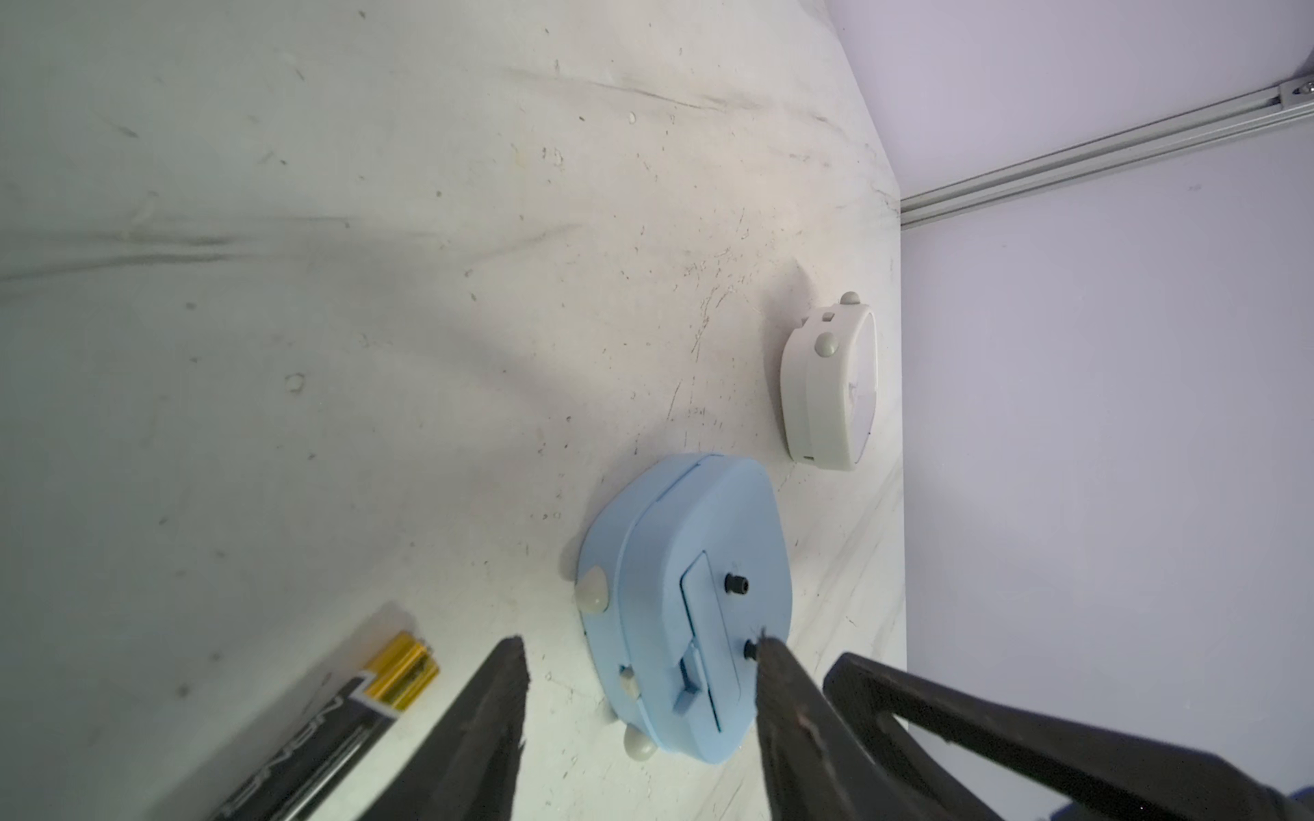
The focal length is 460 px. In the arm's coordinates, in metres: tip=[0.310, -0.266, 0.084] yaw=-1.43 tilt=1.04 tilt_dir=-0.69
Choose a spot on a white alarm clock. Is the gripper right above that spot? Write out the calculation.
White alarm clock: pixel (828, 366)
Where the gripper would land: (475, 611)
Error right in the picture ≈ 0.189 m
Error up in the picture ≈ 0.095 m
Picture right, in the arm's axes = (cos(yaw), sin(yaw)) = (cos(-1.43), sin(-1.43)) = (0.140, -0.990)
Picture up, in the arm's axes = (-sin(yaw), cos(yaw)) = (0.990, 0.140)
Move = error right × picture right + error up × picture up = 0.189 × (0.140, -0.990) + 0.095 × (0.990, 0.140) = (0.121, -0.174) m
New position = tip + move = (0.310, -0.266) + (0.121, -0.174) = (0.431, -0.440) m
Length of the move = √(0.121² + (-0.174)²) = 0.212 m
Lined up (within 0.02 m)? 0.212 ≥ 0.02, so no
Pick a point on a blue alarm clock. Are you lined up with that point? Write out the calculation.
Blue alarm clock: pixel (681, 577)
Where the gripper would land: (475, 611)
Error right in the picture ≈ 0.048 m
Error up in the picture ≈ 0.006 m
Picture right, in the arm's axes = (cos(yaw), sin(yaw)) = (cos(-1.43), sin(-1.43)) = (0.140, -0.990)
Picture up, in the arm's axes = (-sin(yaw), cos(yaw)) = (0.990, 0.140)
Move = error right × picture right + error up × picture up = 0.048 × (0.140, -0.990) + 0.006 × (0.990, 0.140) = (0.013, -0.047) m
New position = tip + move = (0.310, -0.266) + (0.013, -0.047) = (0.323, -0.313) m
Length of the move = √(0.013² + (-0.047)²) = 0.049 m
Lined up (within 0.02 m)? 0.049 ≥ 0.02, so no
